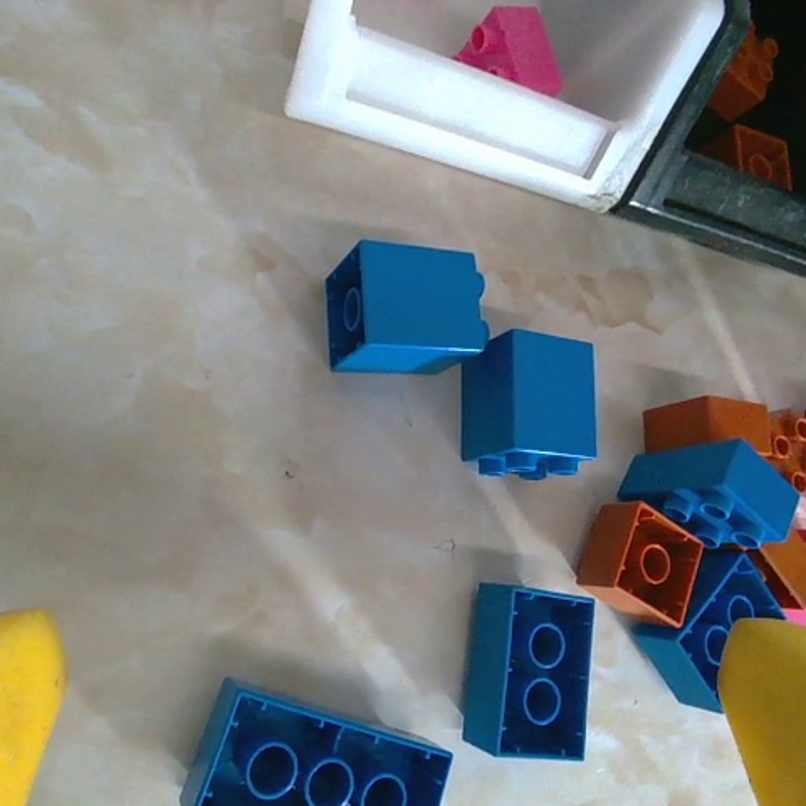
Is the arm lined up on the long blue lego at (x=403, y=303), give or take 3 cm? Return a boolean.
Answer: true
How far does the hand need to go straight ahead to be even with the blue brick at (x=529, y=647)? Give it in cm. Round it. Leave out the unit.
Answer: 8
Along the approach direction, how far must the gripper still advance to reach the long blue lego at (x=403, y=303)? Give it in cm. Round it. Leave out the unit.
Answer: 12
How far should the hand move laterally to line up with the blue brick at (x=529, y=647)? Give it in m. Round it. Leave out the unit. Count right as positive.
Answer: +0.04
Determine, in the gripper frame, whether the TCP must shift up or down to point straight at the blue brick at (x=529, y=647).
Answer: down
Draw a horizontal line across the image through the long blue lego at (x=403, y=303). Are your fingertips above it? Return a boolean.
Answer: false
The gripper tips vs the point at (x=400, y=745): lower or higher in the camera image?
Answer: higher
